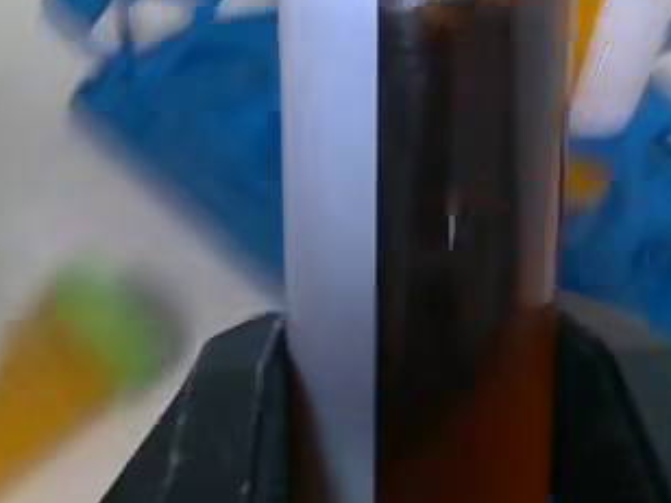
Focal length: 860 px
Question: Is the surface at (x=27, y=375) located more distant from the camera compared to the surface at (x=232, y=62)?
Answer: no

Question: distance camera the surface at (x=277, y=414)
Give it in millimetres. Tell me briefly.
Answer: The surface at (x=277, y=414) lies at roughly 78 mm from the camera.

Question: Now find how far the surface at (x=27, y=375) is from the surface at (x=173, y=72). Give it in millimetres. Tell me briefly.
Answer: distance from the surface at (x=173, y=72) to the surface at (x=27, y=375) is roughly 89 mm

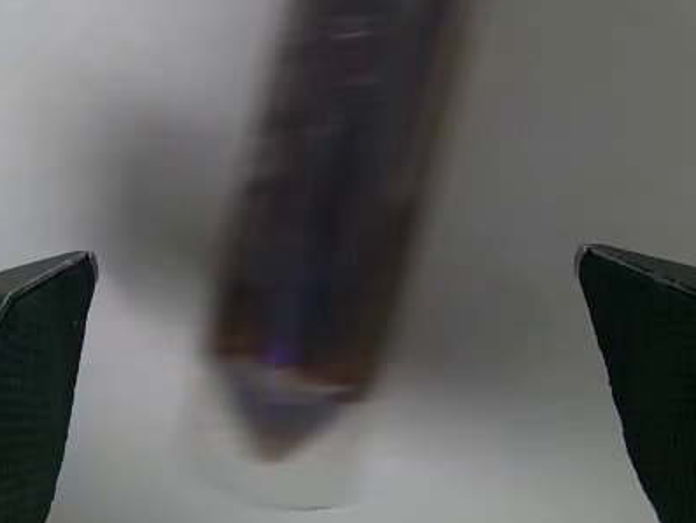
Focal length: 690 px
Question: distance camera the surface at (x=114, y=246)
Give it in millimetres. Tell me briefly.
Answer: The surface at (x=114, y=246) lies at roughly 112 mm from the camera.

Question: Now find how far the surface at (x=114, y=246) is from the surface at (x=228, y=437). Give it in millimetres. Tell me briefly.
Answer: distance from the surface at (x=228, y=437) to the surface at (x=114, y=246) is roughly 37 mm

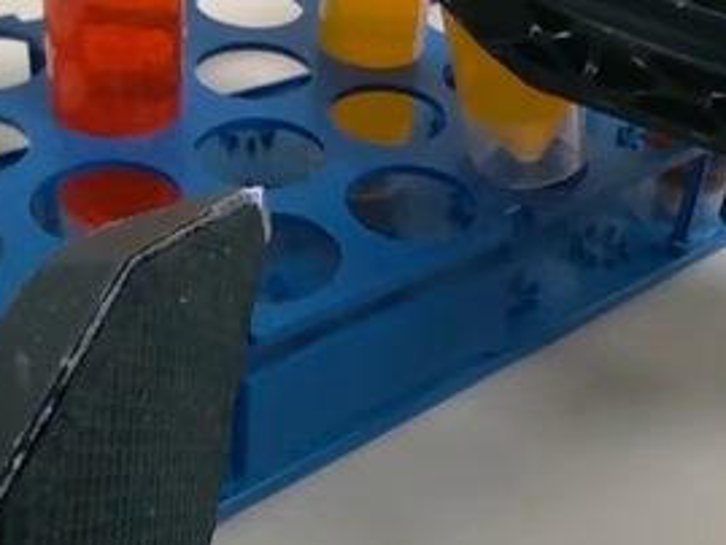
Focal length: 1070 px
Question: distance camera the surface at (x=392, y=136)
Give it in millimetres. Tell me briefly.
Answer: The surface at (x=392, y=136) lies at roughly 259 mm from the camera.

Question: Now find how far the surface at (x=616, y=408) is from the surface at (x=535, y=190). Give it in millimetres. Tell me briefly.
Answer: distance from the surface at (x=535, y=190) to the surface at (x=616, y=408) is roughly 55 mm

